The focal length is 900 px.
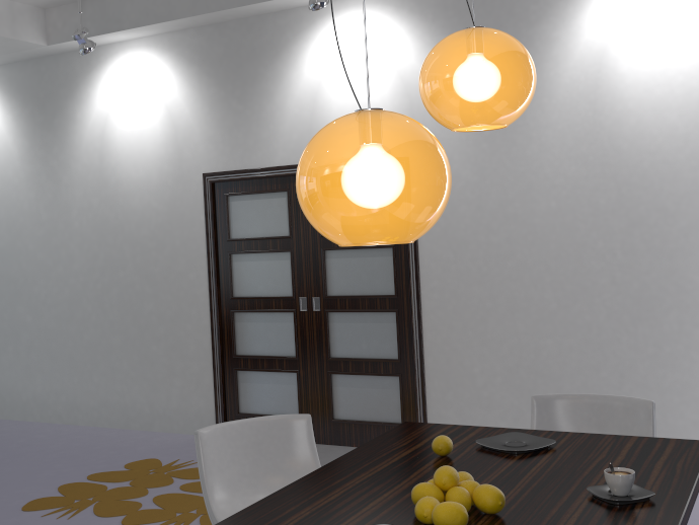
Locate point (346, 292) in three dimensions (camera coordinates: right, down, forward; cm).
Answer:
(-2, 21, 649)

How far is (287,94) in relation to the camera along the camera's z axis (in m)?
6.58

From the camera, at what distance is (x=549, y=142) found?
18.9 feet

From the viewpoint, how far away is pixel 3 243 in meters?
7.94

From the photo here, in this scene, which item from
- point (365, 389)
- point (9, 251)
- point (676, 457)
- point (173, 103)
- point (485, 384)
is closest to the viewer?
point (676, 457)

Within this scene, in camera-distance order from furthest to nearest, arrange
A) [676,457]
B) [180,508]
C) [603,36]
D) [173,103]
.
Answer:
[173,103] → [603,36] → [180,508] → [676,457]

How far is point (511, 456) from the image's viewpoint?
305 cm

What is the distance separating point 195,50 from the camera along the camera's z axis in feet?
22.7

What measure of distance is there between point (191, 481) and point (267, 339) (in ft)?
4.57

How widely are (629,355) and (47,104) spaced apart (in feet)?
16.9

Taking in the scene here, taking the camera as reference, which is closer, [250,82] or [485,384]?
[485,384]

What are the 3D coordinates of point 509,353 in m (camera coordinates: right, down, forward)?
(1.04, 0.59, 5.96)

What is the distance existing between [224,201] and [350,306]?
4.33 ft

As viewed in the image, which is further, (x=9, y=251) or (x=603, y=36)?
(x=9, y=251)

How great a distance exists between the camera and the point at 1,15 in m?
6.77

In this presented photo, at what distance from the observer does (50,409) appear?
7.79m

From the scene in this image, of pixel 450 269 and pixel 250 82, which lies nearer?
pixel 450 269

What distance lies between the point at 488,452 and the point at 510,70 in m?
1.29

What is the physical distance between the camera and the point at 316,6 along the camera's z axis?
576 centimetres

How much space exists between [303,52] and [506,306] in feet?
7.65

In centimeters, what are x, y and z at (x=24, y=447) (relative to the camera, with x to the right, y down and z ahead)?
(-253, 144, 691)

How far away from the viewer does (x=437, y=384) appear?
619 centimetres

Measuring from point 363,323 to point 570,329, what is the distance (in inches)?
57.5
